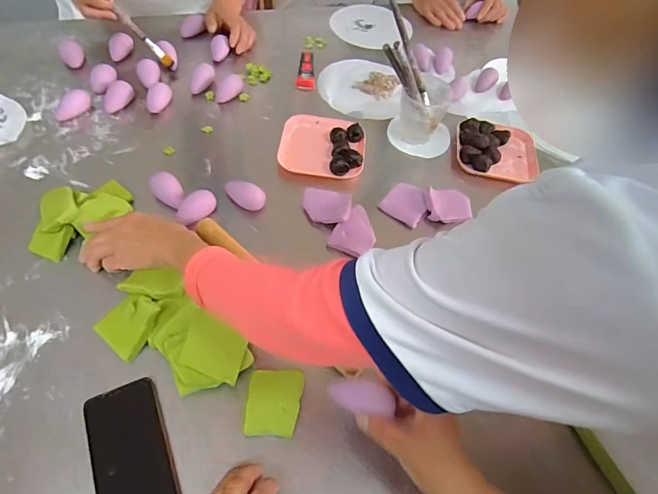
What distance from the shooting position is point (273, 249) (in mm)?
616

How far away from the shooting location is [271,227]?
642mm

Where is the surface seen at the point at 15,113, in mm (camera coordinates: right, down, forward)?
(-557, -237, 742)

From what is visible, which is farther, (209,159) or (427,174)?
(427,174)

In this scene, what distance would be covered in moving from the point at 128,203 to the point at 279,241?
0.772 feet

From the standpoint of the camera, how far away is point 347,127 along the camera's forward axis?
0.761 metres

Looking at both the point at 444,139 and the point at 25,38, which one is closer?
the point at 444,139

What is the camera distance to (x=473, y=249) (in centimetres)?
22.2

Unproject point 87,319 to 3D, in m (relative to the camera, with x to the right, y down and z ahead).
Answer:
(-0.305, 0.091, 0.528)

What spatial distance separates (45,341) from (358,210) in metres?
0.458

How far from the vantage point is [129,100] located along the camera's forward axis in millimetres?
766

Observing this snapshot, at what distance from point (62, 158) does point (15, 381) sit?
0.372m

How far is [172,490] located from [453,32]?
3.778 ft

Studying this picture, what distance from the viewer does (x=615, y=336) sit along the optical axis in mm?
186

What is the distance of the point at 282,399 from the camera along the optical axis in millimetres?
473

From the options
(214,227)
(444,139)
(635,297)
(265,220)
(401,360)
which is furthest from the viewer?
(444,139)

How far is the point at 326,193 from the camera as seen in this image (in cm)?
65.9

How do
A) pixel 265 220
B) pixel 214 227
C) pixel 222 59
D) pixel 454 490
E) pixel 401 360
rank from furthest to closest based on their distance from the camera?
pixel 222 59, pixel 265 220, pixel 214 227, pixel 454 490, pixel 401 360

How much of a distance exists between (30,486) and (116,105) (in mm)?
606

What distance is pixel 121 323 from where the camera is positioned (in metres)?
0.509

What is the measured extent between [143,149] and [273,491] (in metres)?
0.574

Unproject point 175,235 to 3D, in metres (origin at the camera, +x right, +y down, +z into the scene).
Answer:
(-0.188, -0.014, 0.511)
